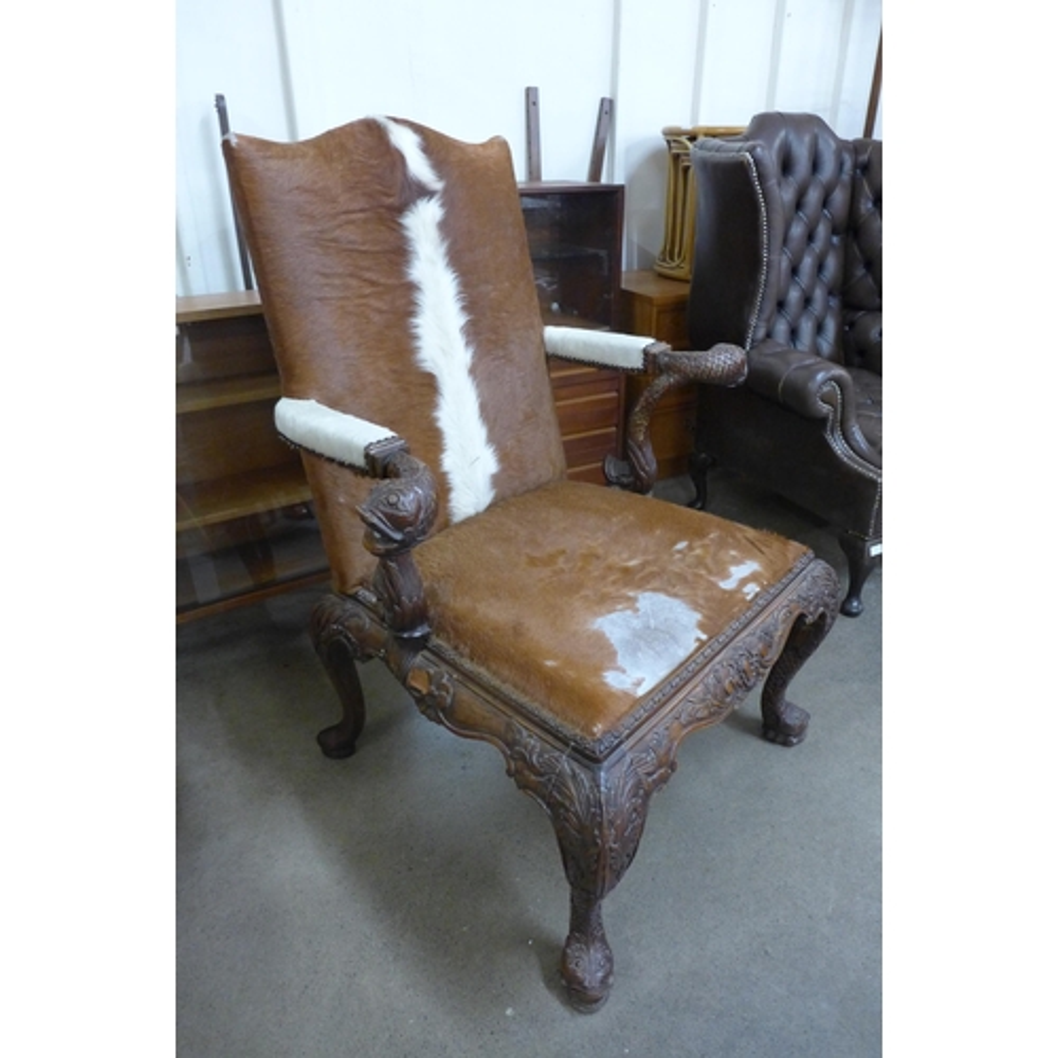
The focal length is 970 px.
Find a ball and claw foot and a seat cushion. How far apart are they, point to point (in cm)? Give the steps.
Ball and claw foot: at (587, 957), depth ≈ 143.3 cm
Seat cushion: at (593, 595), depth ≈ 149.4 cm
Gap across the image ≈ 53.2 cm
Depth gap = 149.4 - 143.3 = 6.1 cm
Distance = √(gap across the image² + depth gap²) = √(53.2² + 6.1²) = 53.5 cm
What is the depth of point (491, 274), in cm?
180.8
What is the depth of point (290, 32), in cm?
218.6
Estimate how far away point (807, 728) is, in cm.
196.4
